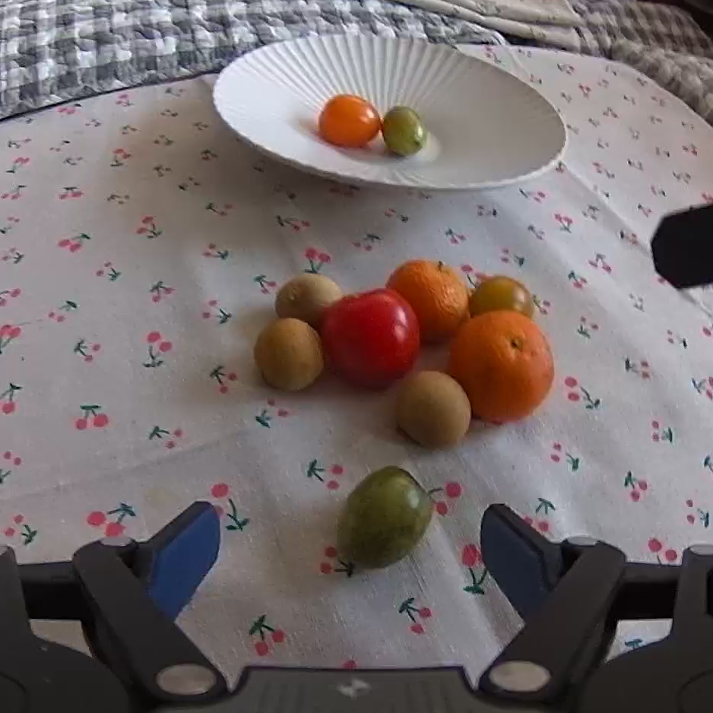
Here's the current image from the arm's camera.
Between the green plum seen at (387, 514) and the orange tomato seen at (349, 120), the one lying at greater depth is the orange tomato.
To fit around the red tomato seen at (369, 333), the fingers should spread 0.037 m.
